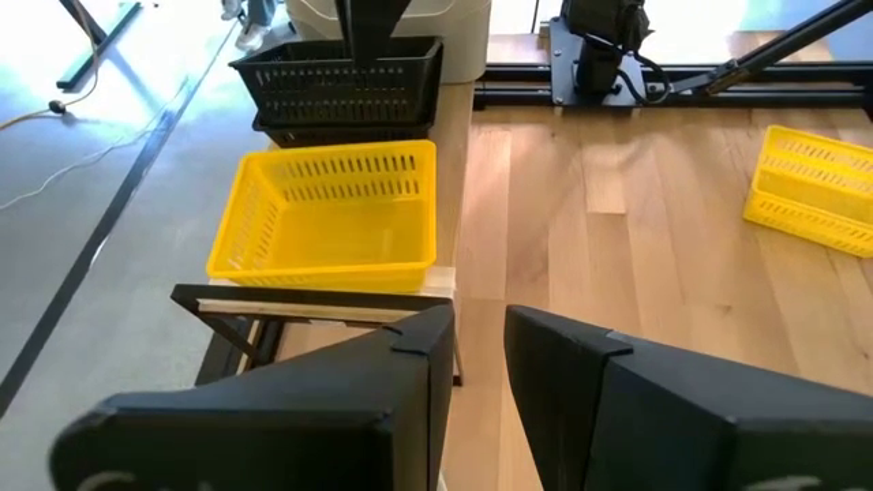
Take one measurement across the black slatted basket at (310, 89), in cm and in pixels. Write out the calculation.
Actual span: about 7.9 cm
Edge pixels: (336, 41), (339, 127)
Apparent span = sqrt((339 - 336)^2 + (127 - 41)^2) = 86 px
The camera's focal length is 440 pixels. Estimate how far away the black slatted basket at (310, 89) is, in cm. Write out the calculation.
Depth = focal length * actual span / apparent span = 440 * 7.9 / 86 = 40.4 cm
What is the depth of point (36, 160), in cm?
202.6
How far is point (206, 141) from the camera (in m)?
2.003
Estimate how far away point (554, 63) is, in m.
0.664
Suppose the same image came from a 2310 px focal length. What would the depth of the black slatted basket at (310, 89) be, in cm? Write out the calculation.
Depth = focal length * actual span / apparent span = 2310 * 7.9 / 86 = 212.2 cm
